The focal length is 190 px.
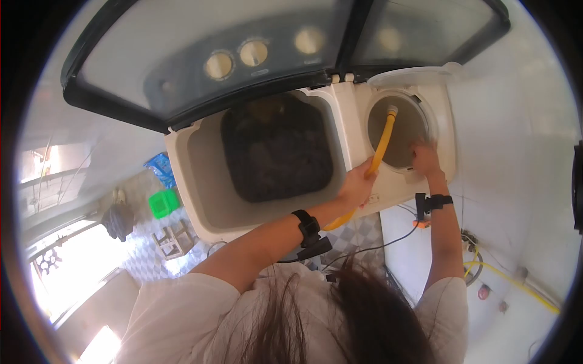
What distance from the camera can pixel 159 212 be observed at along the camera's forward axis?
1120mm

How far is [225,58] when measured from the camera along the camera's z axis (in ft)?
0.991

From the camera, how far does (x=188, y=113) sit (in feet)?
1.223

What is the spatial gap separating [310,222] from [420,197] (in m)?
0.305

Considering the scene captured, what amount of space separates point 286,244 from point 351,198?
0.532 ft

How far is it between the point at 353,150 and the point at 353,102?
4.62 inches

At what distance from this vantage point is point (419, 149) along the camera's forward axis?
442mm

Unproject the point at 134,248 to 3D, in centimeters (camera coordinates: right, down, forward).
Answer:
(-176.6, 65.0, 127.5)

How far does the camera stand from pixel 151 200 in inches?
42.67

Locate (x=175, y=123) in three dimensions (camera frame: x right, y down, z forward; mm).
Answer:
(-325, -163, 377)

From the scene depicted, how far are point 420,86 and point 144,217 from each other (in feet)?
6.735

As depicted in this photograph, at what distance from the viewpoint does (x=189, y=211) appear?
44.6 centimetres

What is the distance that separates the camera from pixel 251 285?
0.240m

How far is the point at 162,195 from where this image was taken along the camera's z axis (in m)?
1.100

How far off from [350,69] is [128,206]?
1.951 metres

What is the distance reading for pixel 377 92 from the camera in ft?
1.493

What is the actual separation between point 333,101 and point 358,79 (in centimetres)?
8.6

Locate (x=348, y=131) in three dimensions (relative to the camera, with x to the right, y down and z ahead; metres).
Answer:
(0.109, -0.132, 0.421)
